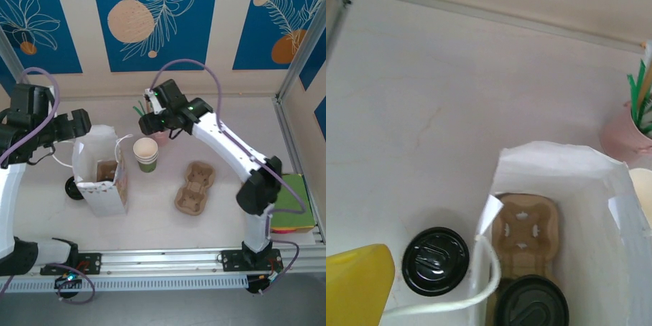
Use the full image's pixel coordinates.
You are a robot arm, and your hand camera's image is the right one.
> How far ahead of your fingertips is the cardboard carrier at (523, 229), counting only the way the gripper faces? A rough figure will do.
30 centimeters
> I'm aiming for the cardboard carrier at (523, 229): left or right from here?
Left
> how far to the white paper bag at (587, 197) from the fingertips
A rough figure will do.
25 centimeters
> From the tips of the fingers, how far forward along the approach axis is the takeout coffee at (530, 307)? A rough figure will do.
14 centimeters
